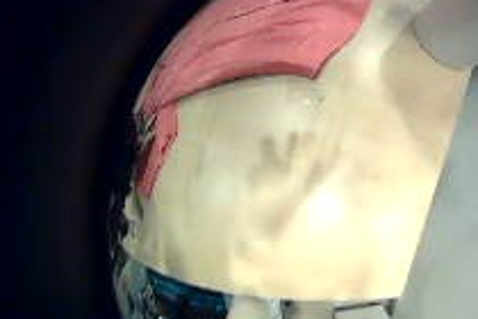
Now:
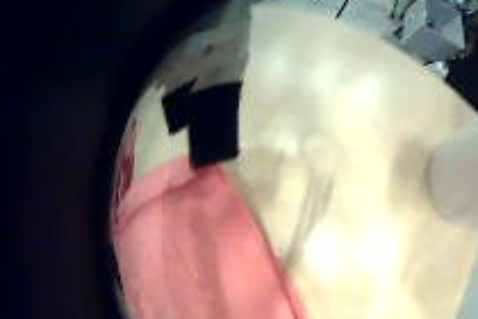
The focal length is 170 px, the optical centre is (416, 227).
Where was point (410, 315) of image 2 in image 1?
[392, 121]
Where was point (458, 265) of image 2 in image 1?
[443, 98]
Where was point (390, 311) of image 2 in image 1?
[372, 104]
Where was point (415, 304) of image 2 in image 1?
[398, 110]
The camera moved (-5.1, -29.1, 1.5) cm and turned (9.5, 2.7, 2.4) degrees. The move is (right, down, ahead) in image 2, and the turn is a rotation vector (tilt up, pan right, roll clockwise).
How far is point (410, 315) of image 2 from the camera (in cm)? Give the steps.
Match in image 1: (392, 121)
Lens distortion: too large to triangulate
Depth by eye ≈ 27.8 cm
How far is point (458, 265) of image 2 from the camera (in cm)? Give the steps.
Match in image 1: (443, 98)
Lens distortion: too large to triangulate
Depth by eye ≈ 32.6 cm
